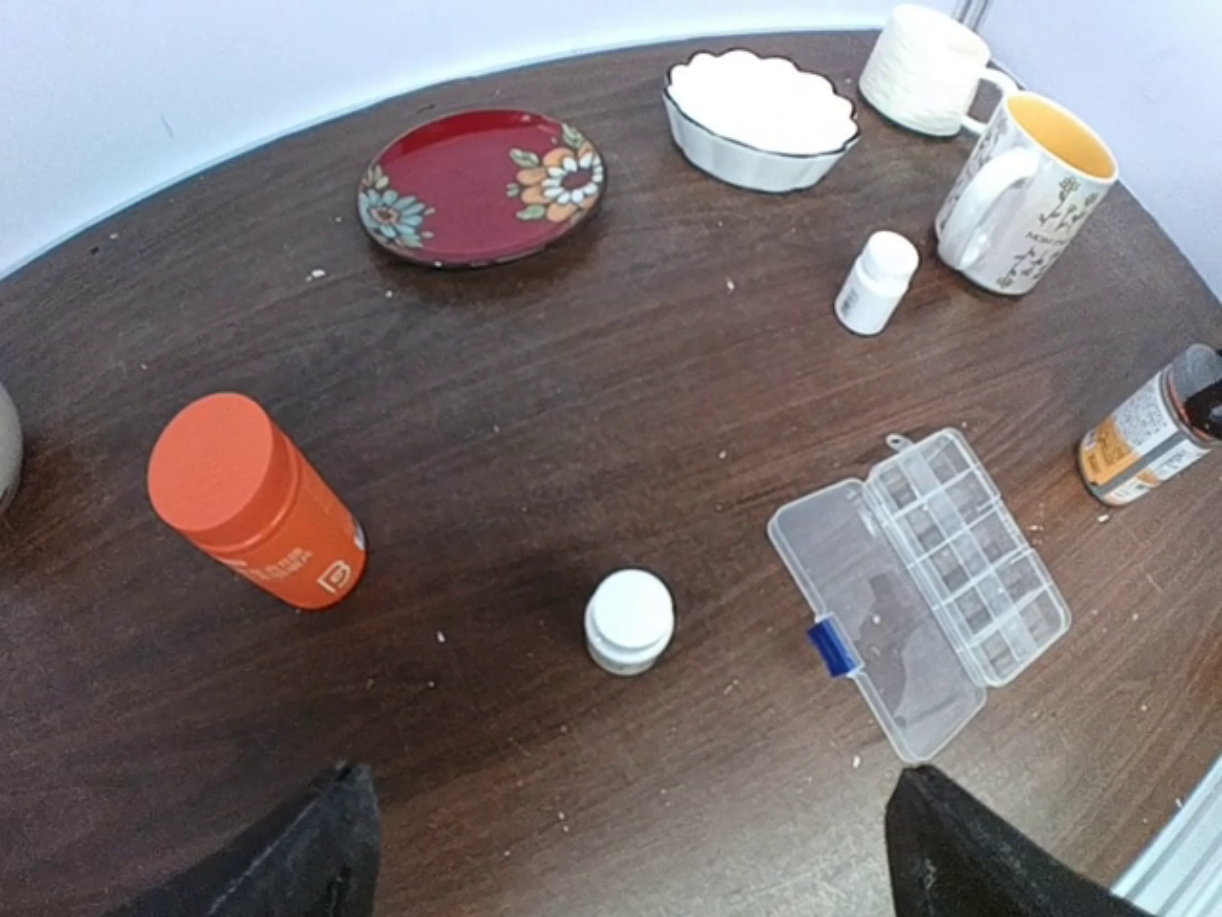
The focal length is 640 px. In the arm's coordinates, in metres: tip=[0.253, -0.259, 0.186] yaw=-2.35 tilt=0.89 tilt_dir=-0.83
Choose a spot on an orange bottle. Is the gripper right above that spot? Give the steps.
Orange bottle: pixel (254, 501)
Where the gripper would land: (603, 790)
Error right in the picture ~ -0.118 m
Error up in the picture ~ 0.079 m
Picture right, in the arm's axes = (cos(yaw), sin(yaw)) = (cos(-2.35), sin(-2.35)) = (-0.703, -0.711)
Picture up, in the arm's axes = (-sin(yaw), cos(yaw)) = (0.711, -0.703)
Move = error right * picture right + error up * picture up = -0.118 * (-0.703, -0.711) + 0.079 * (0.711, -0.703) = (0.139, 0.028) m
New position = tip + move = (0.253, -0.259) + (0.139, 0.028) = (0.392, -0.231) m
Length of the move = sqrt(0.139**2 + 0.028**2) = 0.142 m
Lined up (within 0.02 m)? 0.142 >= 0.02, so no
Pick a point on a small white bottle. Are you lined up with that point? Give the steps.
Small white bottle: pixel (629, 619)
Where the gripper would land: (603, 790)
Error right in the picture ~ 0.006 m
Error up in the picture ~ 0.061 m
Picture right, in the arm's axes = (cos(yaw), sin(yaw)) = (cos(-2.35), sin(-2.35)) = (-0.703, -0.711)
Picture up, in the arm's axes = (-sin(yaw), cos(yaw)) = (0.711, -0.703)
Move = error right * picture right + error up * picture up = 0.006 * (-0.703, -0.711) + 0.061 * (0.711, -0.703) = (0.039, -0.047) m
New position = tip + move = (0.253, -0.259) + (0.039, -0.047) = (0.292, -0.306) m
Length of the move = sqrt(0.039**2 + (-0.047)**2) = 0.061 m
Lined up (within 0.02 m)? 0.061 >= 0.02, so no
